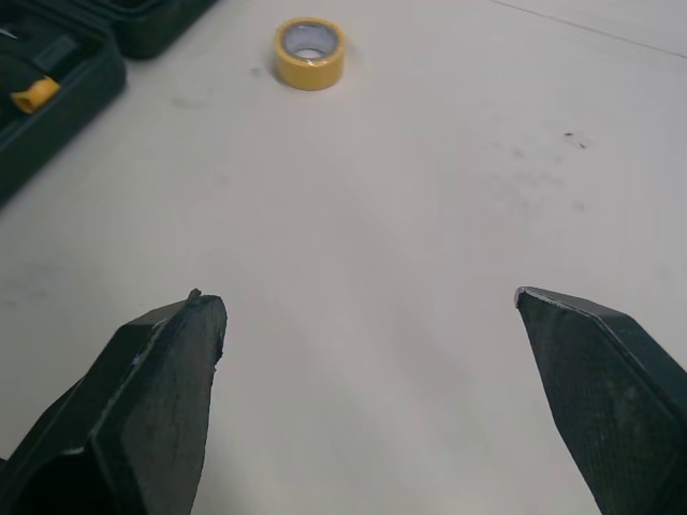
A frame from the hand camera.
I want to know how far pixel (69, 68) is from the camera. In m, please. I'd estimate 0.237 m.
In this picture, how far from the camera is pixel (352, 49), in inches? Roughly 11.1 in from the viewpoint.
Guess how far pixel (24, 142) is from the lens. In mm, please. The depth is 205 mm.
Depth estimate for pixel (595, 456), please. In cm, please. Depth: 7.1 cm.
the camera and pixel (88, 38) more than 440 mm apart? No
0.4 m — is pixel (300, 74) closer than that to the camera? Yes
